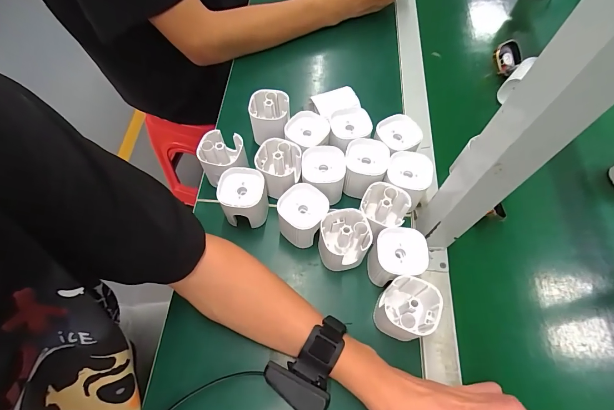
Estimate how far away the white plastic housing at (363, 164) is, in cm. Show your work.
Endpoints: (361, 138), (361, 199)
True size: about 8.0 cm
Size in the image = 199 - 138 = 61 px
Focal length: about 320 px
Depth = focal length * true size / size in the image = 320 * 8.0 / 61 = 42.0 cm
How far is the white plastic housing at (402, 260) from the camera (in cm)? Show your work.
Endpoints: (367, 258), (429, 258)
True size: about 7.2 cm
Size in the image = 429 - 367 = 62 px
Depth = focal length * true size / size in the image = 320 * 7.2 / 62 = 37.2 cm
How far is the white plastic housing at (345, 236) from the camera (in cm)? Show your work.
Endpoints: (344, 208), (344, 271)
True size: about 7.5 cm
Size in the image = 271 - 208 = 63 px
Depth = focal length * true size / size in the image = 320 * 7.5 / 63 = 38.1 cm
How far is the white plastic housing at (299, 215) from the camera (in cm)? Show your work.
Endpoints: (312, 185), (287, 239)
True size: about 7.4 cm
Size in the image = sqrt((312 - 287)^2 + (239 - 185)^2) = 60 px
Depth = focal length * true size / size in the image = 320 * 7.4 / 60 = 39.5 cm
